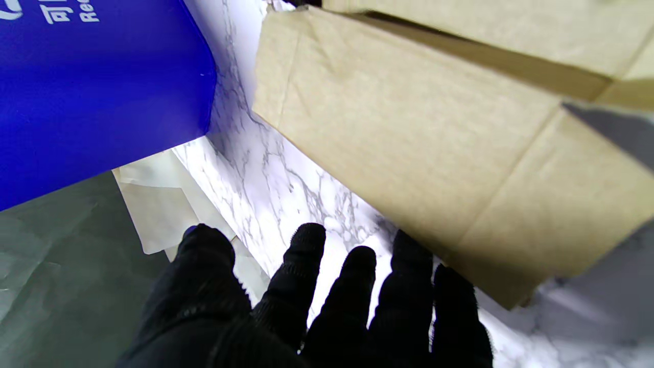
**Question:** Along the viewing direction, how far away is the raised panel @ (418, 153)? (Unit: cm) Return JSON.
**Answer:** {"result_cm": 10.3}

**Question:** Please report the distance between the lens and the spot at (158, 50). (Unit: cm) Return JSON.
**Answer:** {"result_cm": 24.3}

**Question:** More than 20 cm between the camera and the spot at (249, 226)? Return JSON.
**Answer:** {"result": true}

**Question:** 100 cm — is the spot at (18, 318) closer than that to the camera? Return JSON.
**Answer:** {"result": true}

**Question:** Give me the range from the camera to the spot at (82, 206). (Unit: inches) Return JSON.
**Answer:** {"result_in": 26.9}

